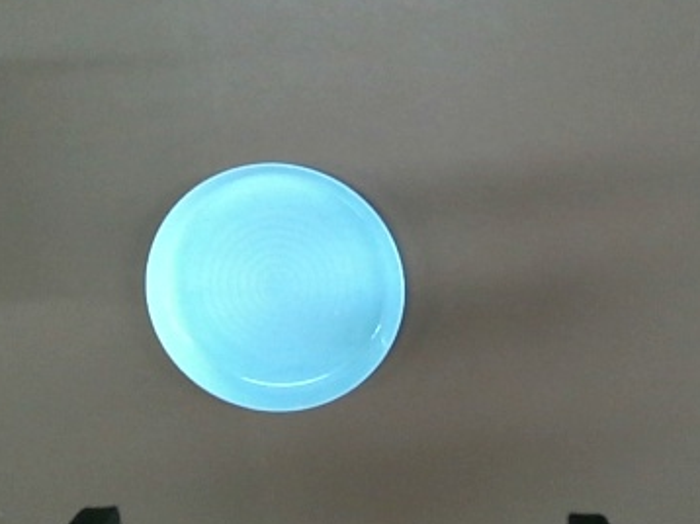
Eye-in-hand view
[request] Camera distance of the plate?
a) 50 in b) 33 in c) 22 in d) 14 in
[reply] c)
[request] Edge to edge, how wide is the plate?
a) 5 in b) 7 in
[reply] b)
